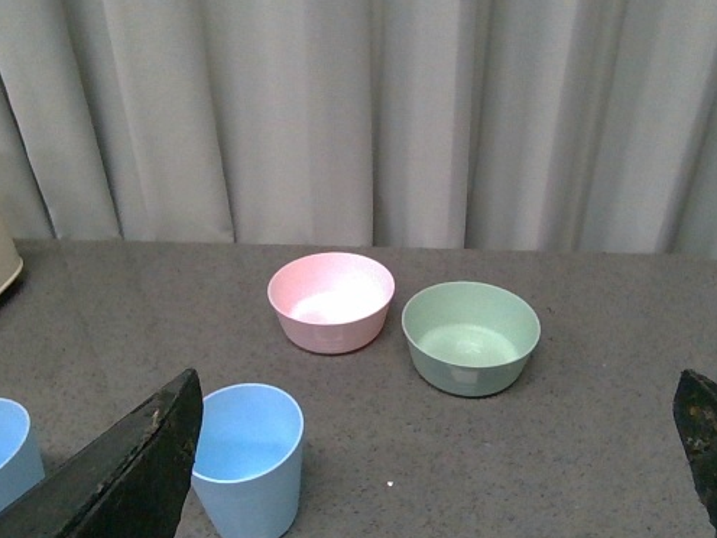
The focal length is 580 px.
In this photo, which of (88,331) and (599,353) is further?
(88,331)

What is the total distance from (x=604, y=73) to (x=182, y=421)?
651 mm

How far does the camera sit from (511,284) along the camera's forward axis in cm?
63.2

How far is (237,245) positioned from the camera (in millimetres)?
720

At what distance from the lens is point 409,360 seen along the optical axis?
526 mm

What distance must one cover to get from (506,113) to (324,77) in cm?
21.0

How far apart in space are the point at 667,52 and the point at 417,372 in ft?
1.380

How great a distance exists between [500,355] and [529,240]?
230mm

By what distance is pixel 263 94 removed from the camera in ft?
2.043

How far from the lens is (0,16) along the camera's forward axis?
0.561 meters

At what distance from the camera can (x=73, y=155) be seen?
660mm

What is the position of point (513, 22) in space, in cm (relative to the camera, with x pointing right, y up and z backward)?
(16.3, 25.8, -58.9)

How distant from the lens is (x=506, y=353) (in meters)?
0.520

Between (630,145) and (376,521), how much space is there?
501mm

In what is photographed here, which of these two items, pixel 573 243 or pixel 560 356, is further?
pixel 573 243

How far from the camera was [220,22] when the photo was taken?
593 millimetres

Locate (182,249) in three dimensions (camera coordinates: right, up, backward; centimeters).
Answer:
(-21.4, 2.4, -71.2)

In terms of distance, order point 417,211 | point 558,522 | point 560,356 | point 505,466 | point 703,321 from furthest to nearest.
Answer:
point 417,211 > point 703,321 > point 560,356 > point 505,466 > point 558,522

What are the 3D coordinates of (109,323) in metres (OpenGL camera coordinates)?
(-0.251, -0.054, -0.589)

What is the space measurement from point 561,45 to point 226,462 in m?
0.499

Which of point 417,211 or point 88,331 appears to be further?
point 417,211

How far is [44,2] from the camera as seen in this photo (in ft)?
1.865

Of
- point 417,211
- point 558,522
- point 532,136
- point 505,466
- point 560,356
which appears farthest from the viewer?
point 417,211
